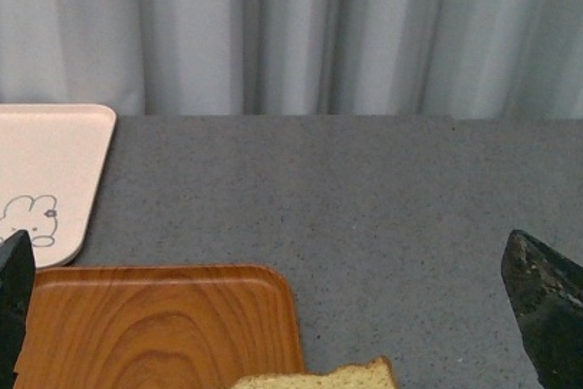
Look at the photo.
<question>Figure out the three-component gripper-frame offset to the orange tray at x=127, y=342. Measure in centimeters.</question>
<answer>Left 6.9 cm, down 28.4 cm, forward 20.3 cm</answer>
